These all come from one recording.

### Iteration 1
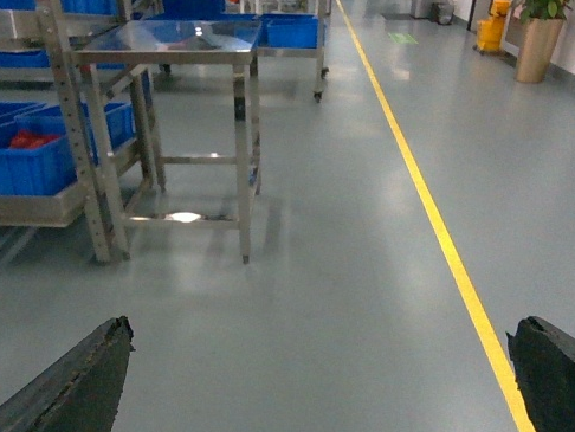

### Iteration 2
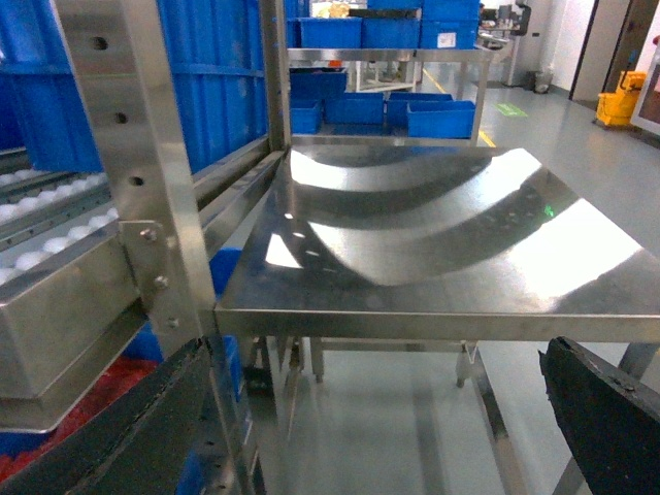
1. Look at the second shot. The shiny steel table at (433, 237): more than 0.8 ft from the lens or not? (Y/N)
Y
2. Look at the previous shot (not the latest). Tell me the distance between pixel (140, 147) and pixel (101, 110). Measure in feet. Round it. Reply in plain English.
Around 2 ft, point to point.
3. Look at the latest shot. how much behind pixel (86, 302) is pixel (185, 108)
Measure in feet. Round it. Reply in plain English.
It's 1 ft farther away.
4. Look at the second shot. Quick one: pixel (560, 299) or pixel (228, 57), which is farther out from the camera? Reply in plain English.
Pixel (228, 57) lies farther out.
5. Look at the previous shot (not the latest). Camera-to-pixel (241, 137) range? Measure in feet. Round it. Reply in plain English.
It's roughly 5 ft from the lens.
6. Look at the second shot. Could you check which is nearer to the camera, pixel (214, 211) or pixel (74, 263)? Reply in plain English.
That would be pixel (74, 263).
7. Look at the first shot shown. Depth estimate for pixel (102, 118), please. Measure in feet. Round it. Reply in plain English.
Depth: 5 ft.
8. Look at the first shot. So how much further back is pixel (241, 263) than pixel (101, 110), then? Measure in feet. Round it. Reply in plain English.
Roughly 1 ft farther from the camera.
